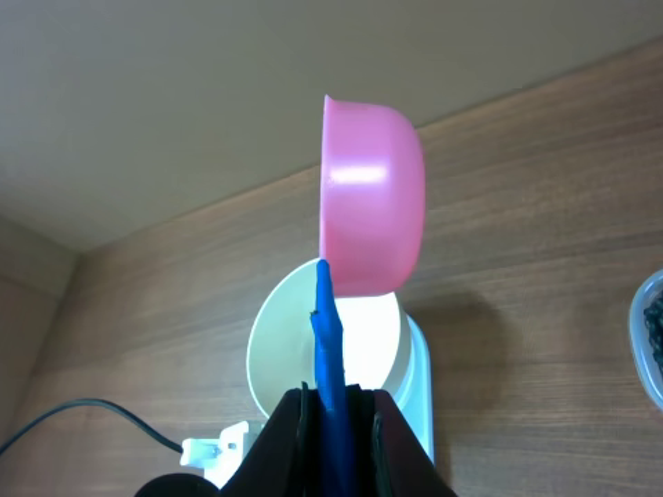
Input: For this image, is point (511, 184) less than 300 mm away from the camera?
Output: no
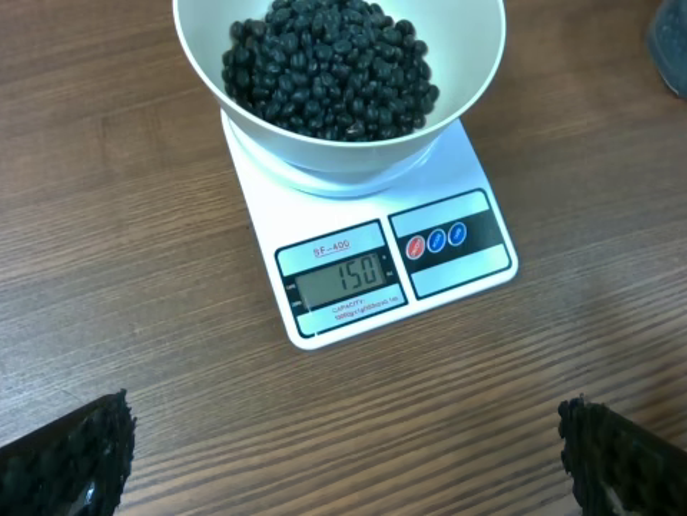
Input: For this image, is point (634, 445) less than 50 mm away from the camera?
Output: no
